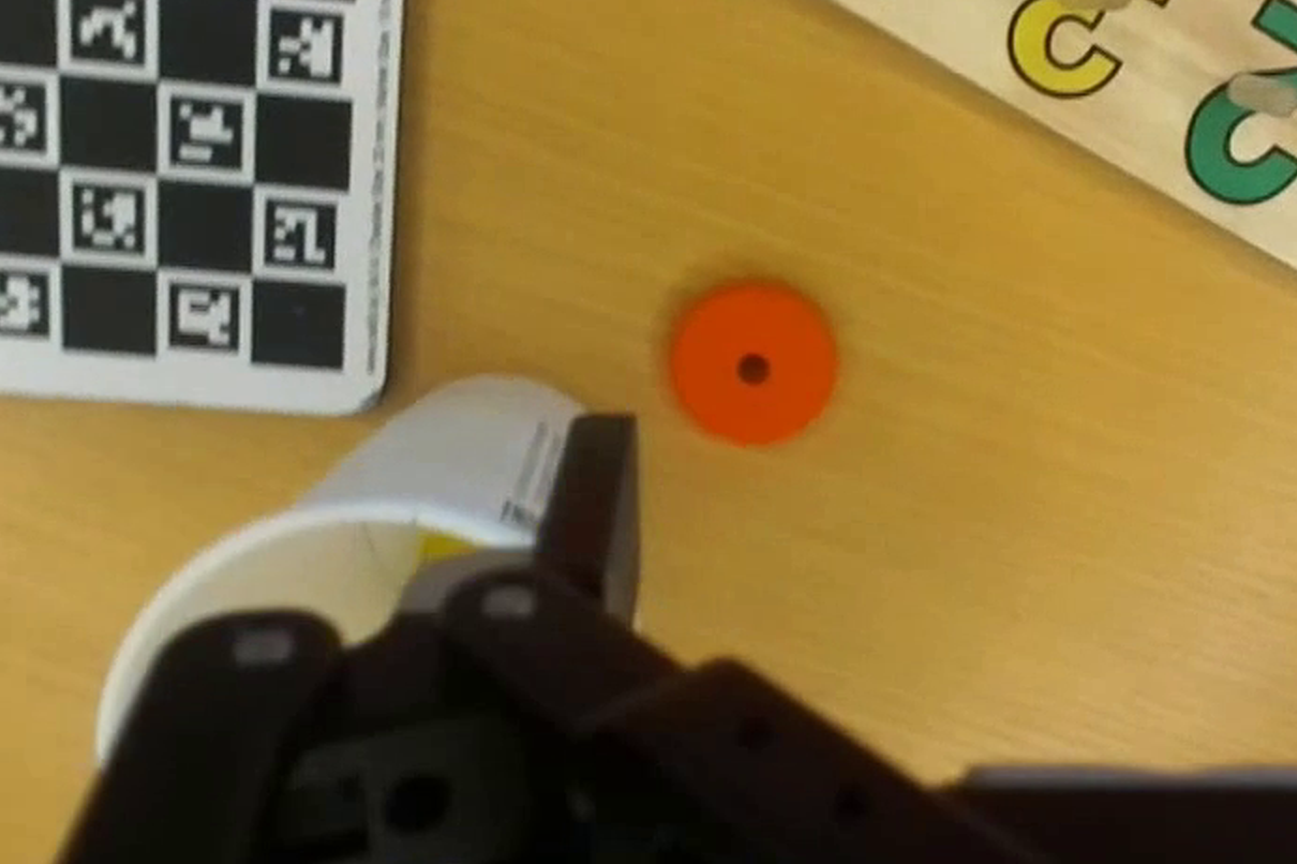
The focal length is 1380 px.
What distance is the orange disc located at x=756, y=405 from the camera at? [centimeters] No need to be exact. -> about 30 cm
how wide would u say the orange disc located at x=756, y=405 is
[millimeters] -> about 39 mm
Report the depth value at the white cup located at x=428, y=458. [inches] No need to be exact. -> about 9 in
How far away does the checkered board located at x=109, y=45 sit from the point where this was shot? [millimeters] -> about 283 mm
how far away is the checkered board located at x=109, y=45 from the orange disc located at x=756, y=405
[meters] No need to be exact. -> about 0.15 m
